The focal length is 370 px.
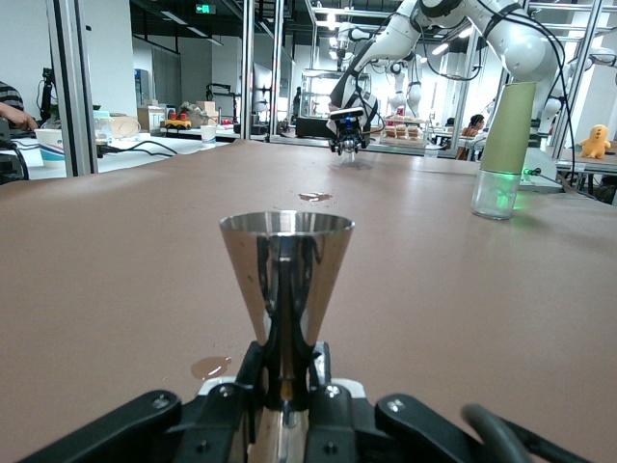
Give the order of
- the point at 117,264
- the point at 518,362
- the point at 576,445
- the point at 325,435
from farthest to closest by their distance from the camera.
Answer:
the point at 117,264, the point at 518,362, the point at 576,445, the point at 325,435

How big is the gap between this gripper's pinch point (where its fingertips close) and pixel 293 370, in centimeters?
3.3

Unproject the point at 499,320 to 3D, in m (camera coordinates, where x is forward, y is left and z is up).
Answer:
(0.319, -0.162, -0.073)

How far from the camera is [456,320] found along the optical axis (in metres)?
0.313

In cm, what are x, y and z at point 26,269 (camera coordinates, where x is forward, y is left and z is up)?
(34.2, 26.3, -3.1)

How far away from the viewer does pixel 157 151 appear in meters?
1.226

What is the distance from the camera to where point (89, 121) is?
2.176 feet

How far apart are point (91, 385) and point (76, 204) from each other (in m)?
0.437

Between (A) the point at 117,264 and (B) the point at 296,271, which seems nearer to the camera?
(B) the point at 296,271

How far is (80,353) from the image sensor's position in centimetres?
23.6

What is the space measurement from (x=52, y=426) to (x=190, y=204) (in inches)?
18.25

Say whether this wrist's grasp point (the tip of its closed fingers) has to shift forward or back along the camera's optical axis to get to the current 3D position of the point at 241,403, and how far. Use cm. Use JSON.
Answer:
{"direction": "back", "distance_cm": 4.9}

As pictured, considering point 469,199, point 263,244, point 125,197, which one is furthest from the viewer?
point 469,199

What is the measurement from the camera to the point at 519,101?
0.621 m

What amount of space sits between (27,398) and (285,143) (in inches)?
88.01

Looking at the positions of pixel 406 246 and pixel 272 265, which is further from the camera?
pixel 406 246

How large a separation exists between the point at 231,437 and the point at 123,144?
1.587 m

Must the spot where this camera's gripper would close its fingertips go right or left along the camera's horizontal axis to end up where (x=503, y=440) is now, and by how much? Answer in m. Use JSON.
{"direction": "right", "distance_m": 0.057}

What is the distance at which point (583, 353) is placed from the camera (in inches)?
10.99

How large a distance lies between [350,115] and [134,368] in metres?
1.098

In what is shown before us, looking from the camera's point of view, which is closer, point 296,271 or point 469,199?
point 296,271

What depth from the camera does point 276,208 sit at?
626 mm

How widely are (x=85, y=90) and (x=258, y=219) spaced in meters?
0.668

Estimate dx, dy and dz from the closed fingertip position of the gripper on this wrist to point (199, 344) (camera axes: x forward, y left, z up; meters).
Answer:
(0.092, 0.067, -0.013)

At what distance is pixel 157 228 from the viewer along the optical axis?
484mm

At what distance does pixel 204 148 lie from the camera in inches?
59.57

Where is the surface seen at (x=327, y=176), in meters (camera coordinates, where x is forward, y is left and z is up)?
(1.012, -0.043, 0.161)
